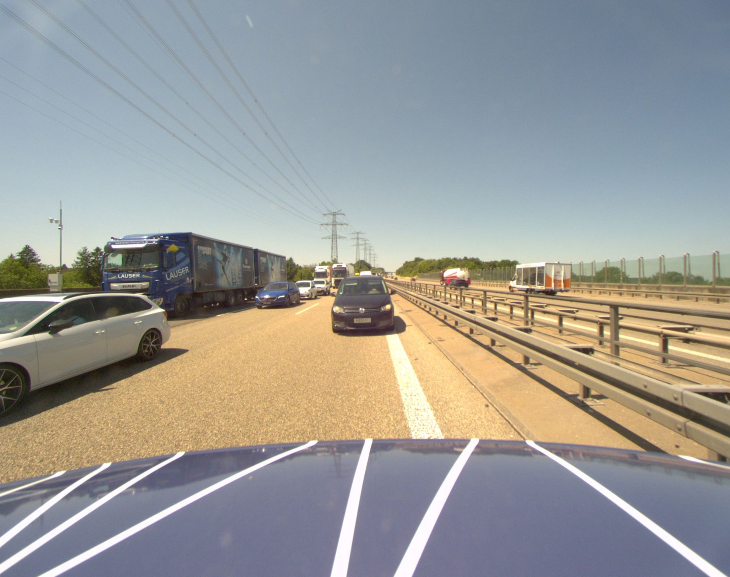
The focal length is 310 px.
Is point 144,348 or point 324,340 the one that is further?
point 324,340

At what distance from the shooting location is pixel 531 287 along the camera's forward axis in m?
29.7

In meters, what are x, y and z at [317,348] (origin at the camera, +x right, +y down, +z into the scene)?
(-1.14, 1.44, 7.53)

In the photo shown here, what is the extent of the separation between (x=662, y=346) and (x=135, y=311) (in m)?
9.55

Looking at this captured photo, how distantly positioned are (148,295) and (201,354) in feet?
23.5

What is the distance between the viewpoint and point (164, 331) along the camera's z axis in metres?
7.03

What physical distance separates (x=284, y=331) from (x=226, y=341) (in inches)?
76.2

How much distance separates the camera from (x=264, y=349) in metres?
7.65

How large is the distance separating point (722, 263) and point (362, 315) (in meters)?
28.2

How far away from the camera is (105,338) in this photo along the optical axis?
5309 millimetres

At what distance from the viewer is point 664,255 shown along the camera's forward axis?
25.3 metres

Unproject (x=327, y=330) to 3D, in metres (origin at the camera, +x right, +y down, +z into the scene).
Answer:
(-1.25, 1.36, 10.31)

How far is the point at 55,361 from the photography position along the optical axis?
444 cm

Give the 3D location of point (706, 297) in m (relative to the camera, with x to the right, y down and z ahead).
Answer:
(23.07, 0.63, 20.92)

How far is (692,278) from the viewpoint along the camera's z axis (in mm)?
23273

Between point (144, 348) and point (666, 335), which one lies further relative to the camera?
point (144, 348)

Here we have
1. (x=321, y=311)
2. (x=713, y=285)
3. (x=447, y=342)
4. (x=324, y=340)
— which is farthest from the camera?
(x=713, y=285)

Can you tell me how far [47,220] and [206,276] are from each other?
28.7 feet

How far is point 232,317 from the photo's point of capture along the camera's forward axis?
14.6 meters

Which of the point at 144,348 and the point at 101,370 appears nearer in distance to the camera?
the point at 101,370

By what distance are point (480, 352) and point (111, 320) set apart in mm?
6947

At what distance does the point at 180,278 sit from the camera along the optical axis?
1402cm

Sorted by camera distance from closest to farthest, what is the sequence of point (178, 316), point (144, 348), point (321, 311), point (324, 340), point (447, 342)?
point (144, 348) < point (447, 342) < point (324, 340) < point (178, 316) < point (321, 311)
